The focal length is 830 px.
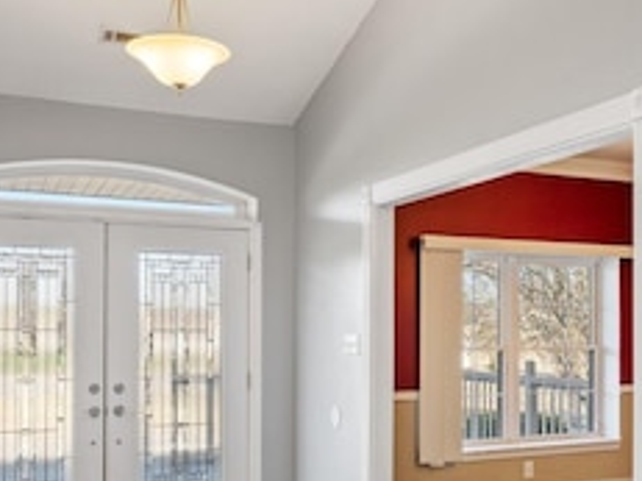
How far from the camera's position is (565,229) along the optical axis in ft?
22.1

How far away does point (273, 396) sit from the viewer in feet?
18.8

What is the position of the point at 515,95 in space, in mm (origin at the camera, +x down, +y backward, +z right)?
(-593, -3556, 822)

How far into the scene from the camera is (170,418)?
5538mm

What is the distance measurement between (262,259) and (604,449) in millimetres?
3316

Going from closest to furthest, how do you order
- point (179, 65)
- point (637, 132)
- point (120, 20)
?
point (637, 132)
point (179, 65)
point (120, 20)

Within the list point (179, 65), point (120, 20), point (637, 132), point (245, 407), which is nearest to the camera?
point (637, 132)

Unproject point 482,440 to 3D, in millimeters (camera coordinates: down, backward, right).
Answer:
(1610, -6439, 1287)

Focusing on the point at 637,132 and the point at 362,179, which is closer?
the point at 637,132

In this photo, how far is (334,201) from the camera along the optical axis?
5.28 meters

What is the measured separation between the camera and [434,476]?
20.2ft

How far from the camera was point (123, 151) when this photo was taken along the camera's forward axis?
5.53 metres

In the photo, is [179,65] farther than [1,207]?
No

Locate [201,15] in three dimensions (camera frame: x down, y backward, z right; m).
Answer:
(-1.25, -4.86, -0.67)

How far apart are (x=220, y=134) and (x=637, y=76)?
11.2 ft

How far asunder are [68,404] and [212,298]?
119 cm

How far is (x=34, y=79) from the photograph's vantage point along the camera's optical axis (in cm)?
521

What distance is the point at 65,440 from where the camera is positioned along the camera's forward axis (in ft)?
17.3

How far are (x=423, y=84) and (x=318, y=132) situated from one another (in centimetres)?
140

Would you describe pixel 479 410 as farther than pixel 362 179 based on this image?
Yes

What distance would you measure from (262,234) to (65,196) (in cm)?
133

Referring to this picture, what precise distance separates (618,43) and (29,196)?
3752 millimetres

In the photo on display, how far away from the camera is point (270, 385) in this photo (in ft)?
18.8
